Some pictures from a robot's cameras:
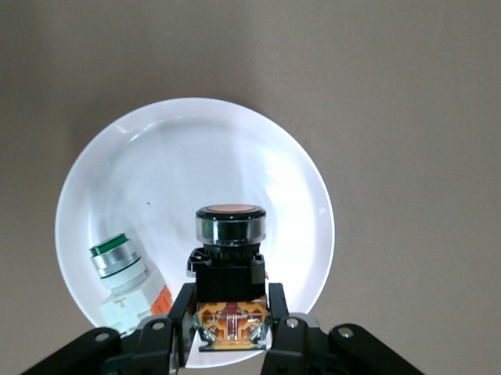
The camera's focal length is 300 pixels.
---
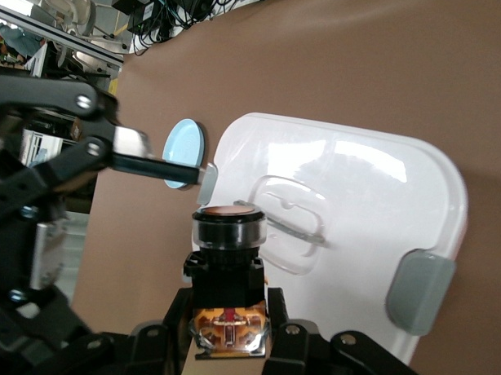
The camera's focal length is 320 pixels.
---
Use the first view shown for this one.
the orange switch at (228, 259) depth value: 14 cm
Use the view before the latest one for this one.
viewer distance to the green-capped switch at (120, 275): 19 cm
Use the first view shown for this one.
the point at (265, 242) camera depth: 22 cm
